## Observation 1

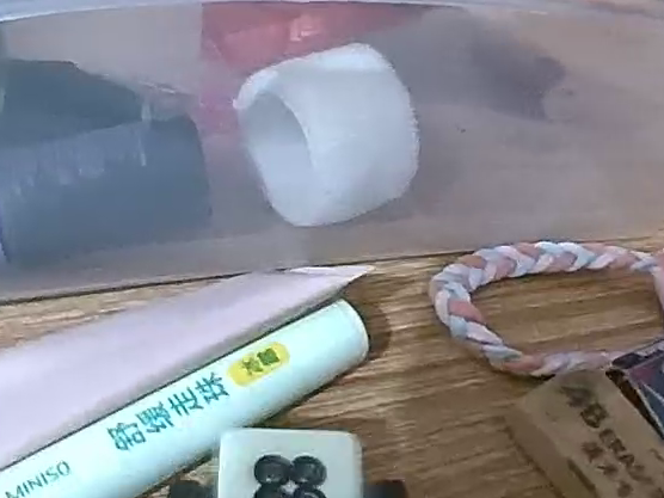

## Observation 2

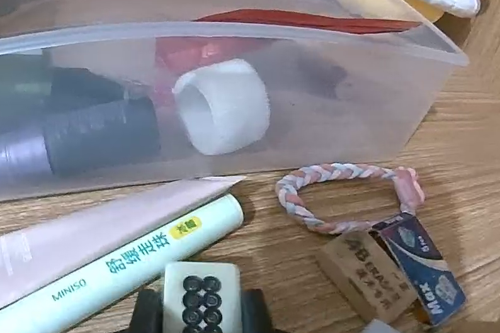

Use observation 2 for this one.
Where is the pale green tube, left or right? left
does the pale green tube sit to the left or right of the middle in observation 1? left
